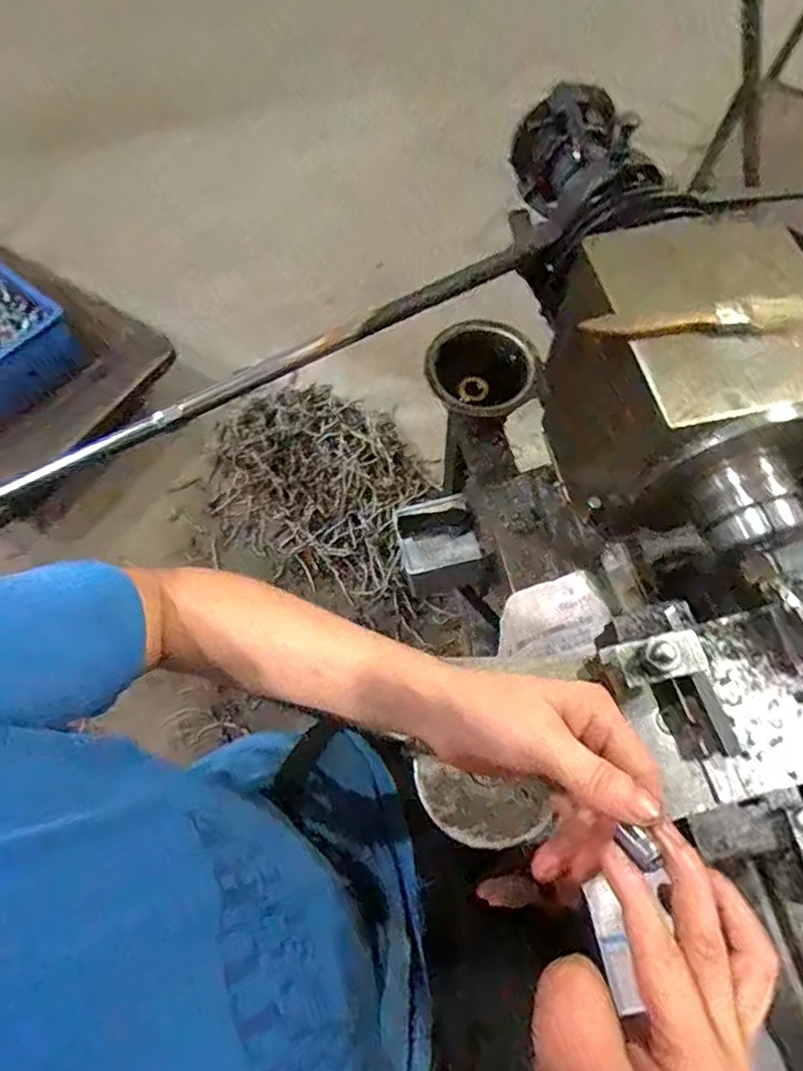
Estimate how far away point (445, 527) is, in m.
0.705
